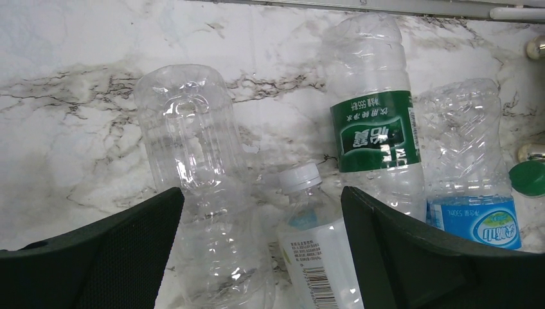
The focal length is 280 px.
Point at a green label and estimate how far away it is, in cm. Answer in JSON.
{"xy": [373, 118], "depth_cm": 20.2}
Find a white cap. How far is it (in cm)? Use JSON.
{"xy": [301, 177], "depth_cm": 20.1}
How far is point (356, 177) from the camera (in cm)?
21.4
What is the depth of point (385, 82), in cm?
20.6
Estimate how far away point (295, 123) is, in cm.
24.9
